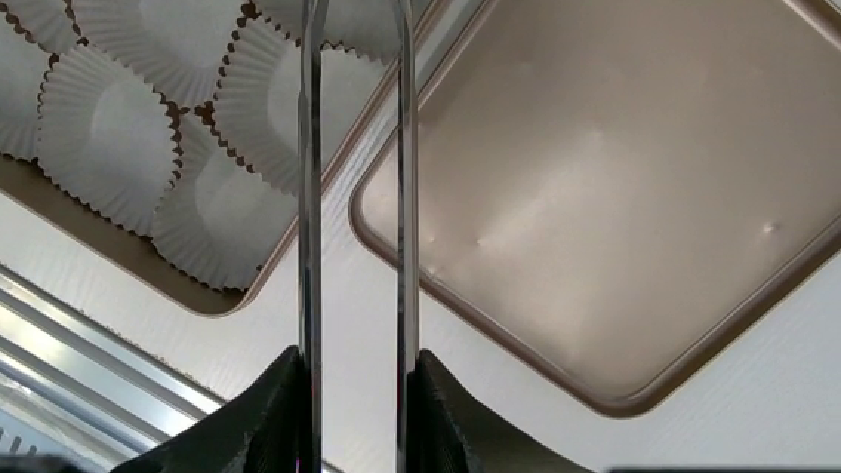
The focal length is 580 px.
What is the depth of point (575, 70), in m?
0.242
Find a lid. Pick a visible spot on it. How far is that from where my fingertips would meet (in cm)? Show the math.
Where the fingertips would meet: at (358, 360), depth: about 14.9 cm
Lid: at (606, 189), depth: about 25.9 cm
Ahead = object depth - fingertip depth = 25.9 - 14.9 = 11.0 cm
Right of the fingertips: about 10.9 cm
Down from the fingertips: about -6.3 cm
Total distance = sqrt(ahead^2 + right^2 + down^2) = sqrt(11.0^2 + 10.9^2 + (-6.3)^2) = 16.7 cm
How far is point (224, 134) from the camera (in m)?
0.242
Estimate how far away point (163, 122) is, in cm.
24.2
